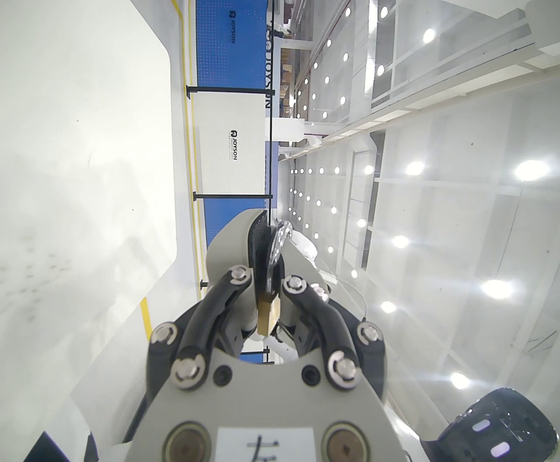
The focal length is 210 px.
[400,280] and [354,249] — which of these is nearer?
[400,280]

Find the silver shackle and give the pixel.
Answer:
[278,243]

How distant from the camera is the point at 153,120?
0.479 meters

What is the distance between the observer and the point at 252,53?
2681 millimetres

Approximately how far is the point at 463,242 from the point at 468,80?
470.5cm

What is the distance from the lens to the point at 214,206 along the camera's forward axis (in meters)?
3.378

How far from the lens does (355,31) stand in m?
9.156

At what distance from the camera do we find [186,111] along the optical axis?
2786 mm

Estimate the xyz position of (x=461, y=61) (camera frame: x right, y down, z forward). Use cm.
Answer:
(588.3, -529.4, 581.0)

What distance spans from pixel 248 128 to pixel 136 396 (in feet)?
10.731

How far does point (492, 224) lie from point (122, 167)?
870.2 centimetres

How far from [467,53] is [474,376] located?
9.926m

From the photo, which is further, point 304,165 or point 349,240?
point 304,165

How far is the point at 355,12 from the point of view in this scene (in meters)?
9.043

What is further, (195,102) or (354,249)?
(354,249)

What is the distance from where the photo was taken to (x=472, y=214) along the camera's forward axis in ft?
20.560

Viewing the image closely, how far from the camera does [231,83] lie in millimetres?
2801

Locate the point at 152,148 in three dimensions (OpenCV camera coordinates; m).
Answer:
(-0.284, -0.197, 0.482)
